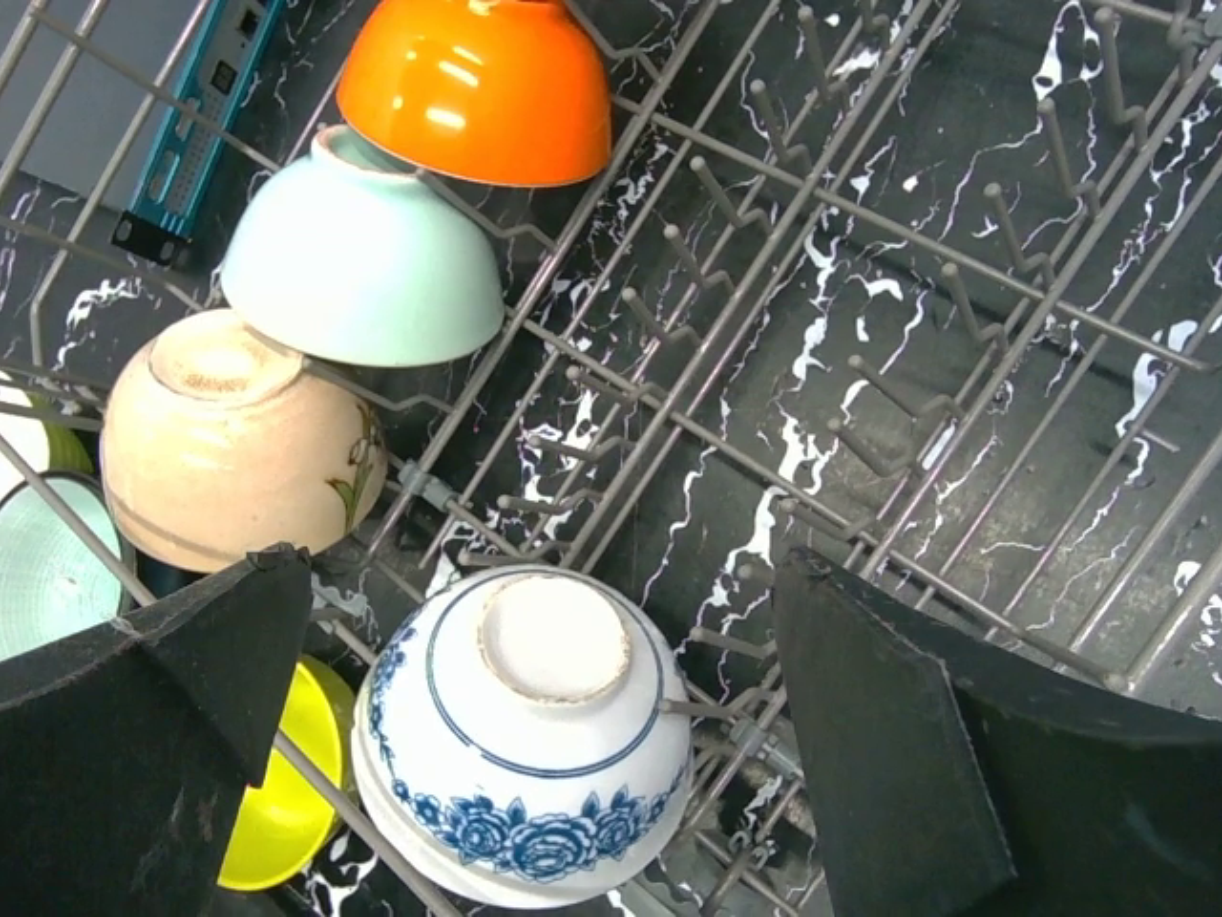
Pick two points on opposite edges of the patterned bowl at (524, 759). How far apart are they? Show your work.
Actual size ≈ 10.6 cm
Opposite edges: (356, 736), (690, 736)
Size in the image = 690 − 356 = 334 px
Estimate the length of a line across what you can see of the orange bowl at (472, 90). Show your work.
Actual size ≈ 10.8 cm
Opposite edges: (337, 93), (608, 93)
Size in the image = 608 − 337 = 271 px
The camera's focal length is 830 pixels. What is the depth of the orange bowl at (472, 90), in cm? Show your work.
Distance = focal length × actual size / size in the image = 830 × 10.8 / 271 = 33.1 cm
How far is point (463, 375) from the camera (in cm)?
43.0
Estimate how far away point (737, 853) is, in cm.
31.9
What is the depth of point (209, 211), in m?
0.508
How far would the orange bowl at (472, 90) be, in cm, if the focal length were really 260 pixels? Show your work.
Distance = focal length × actual size / size in the image = 260 × 10.8 / 271 = 10.4 cm
